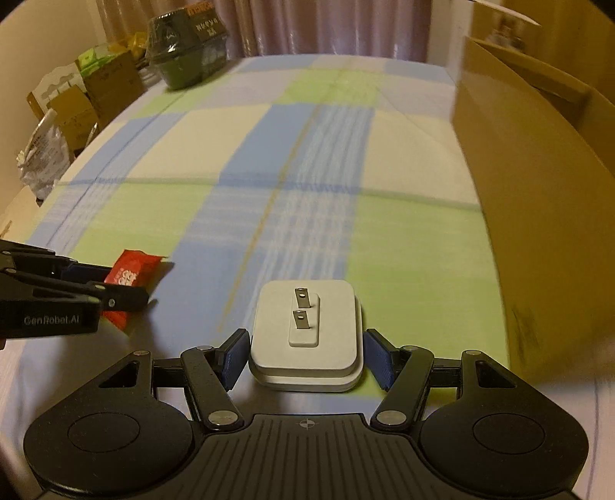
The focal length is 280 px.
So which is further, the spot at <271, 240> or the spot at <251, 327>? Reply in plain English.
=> The more distant is the spot at <271, 240>.
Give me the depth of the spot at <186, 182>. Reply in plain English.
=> The camera is 28.3 centimeters from the spot at <186, 182>.
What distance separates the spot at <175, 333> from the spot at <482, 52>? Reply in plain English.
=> Just about 35.4 centimeters.
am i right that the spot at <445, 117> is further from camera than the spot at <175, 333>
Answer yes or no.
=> Yes
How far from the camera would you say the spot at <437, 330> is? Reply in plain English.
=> Approximately 17.2 centimeters.
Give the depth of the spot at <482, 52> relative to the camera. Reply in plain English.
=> Roughly 17.2 centimeters.
